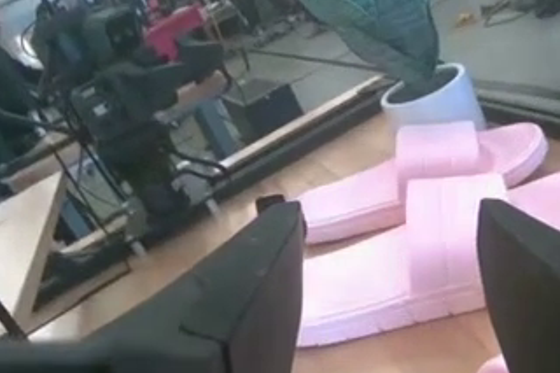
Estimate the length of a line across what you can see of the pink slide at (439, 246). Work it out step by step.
True size: about 9.4 cm
Endpoints: (424, 181), (456, 314)
Apparent size = sqrt((456 - 424)^2 + (314 - 181)^2) = 137 px
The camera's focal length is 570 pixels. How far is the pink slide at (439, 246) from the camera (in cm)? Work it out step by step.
Depth = focal length * true size / apparent size = 570 * 9.4 / 137 = 39.1 cm
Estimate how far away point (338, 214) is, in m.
0.524
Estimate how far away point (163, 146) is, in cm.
74.4
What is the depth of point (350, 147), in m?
0.742
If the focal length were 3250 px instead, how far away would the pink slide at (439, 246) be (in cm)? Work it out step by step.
Depth = focal length * true size / apparent size = 3250 * 9.4 / 137 = 223.0 cm
